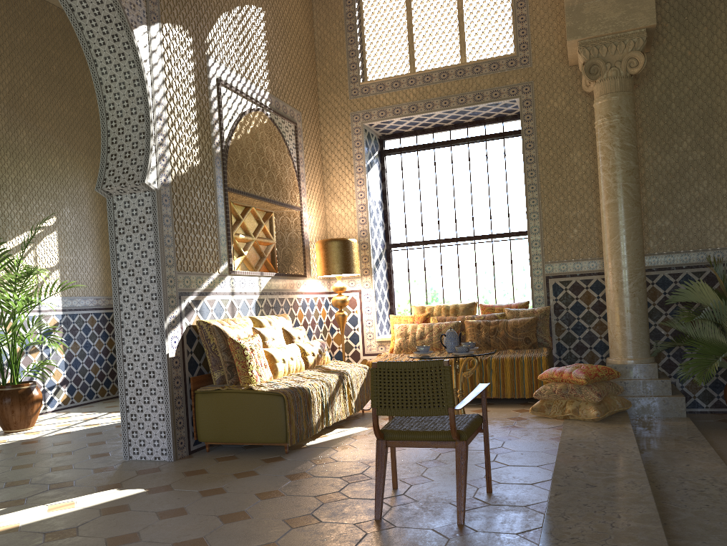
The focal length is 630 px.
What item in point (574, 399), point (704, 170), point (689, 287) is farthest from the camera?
point (704, 170)

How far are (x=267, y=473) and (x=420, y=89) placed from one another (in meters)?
7.62

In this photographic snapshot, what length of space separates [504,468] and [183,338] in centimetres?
398

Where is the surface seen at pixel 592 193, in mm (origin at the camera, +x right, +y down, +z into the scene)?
(3733, -1286, 10426)

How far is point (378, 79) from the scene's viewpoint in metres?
11.7

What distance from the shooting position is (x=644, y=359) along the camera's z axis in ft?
30.3

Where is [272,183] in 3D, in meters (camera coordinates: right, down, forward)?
(-1.43, -1.39, 10.04)

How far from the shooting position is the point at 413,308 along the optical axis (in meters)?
11.2

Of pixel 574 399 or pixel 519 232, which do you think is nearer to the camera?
pixel 574 399

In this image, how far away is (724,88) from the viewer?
9834 mm

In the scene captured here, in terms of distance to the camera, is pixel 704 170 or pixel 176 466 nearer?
pixel 176 466

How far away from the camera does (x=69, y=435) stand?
30.4ft

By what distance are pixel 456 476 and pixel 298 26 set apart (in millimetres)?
9216

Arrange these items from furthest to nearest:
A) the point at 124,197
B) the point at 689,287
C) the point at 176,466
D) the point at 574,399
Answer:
the point at 689,287, the point at 574,399, the point at 124,197, the point at 176,466

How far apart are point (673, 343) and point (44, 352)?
11.0 m

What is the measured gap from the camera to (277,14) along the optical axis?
10769 millimetres

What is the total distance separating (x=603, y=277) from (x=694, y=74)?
133 inches

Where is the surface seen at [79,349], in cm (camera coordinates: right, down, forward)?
(-569, 153, 1261)

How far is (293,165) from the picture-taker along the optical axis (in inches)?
426

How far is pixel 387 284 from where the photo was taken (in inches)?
491

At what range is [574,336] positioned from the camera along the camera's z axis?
34.3 ft

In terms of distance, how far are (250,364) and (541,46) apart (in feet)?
23.8

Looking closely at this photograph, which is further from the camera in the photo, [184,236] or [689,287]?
[689,287]
